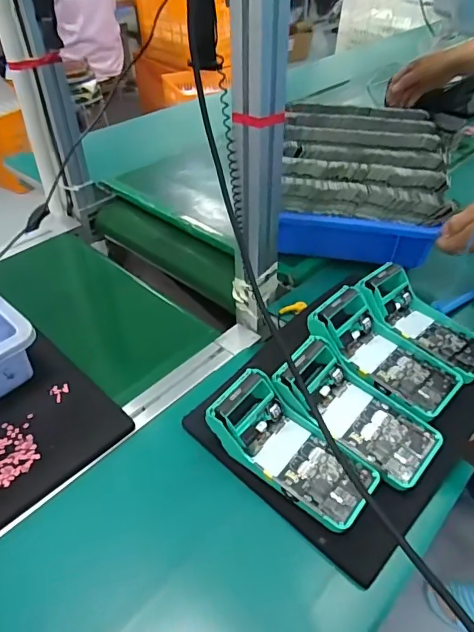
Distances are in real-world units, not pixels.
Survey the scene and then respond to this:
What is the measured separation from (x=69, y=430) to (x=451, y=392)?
1.392 ft

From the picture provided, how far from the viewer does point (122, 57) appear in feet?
7.627

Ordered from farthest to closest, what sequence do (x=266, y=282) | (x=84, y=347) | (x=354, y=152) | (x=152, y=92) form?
1. (x=152, y=92)
2. (x=84, y=347)
3. (x=354, y=152)
4. (x=266, y=282)

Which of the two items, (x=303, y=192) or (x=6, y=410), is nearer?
(x=6, y=410)

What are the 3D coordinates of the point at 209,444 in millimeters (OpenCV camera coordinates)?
(-30, 141, 508)

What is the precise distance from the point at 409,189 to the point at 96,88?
178.3cm

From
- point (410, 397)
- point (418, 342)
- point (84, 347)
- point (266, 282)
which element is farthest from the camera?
point (84, 347)

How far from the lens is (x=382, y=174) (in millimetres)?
675

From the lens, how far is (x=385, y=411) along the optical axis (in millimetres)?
501

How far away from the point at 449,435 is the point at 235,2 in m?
0.470

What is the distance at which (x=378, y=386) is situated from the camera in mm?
513

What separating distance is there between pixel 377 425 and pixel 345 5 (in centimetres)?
228.5

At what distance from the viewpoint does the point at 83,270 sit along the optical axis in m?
0.948

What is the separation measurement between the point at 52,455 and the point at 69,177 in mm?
509

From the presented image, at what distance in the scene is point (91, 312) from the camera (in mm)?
1035

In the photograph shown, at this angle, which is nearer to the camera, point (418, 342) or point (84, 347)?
point (418, 342)

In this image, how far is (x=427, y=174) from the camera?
25.87 inches

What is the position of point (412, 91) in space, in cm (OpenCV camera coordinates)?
(32.8, -41.9, 86.4)

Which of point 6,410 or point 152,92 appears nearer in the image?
point 6,410

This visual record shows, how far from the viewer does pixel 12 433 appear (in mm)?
518

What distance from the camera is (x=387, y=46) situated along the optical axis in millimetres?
2118

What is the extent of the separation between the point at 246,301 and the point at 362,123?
427 millimetres

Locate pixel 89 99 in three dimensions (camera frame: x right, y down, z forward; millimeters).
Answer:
(-629, -925, 1980)
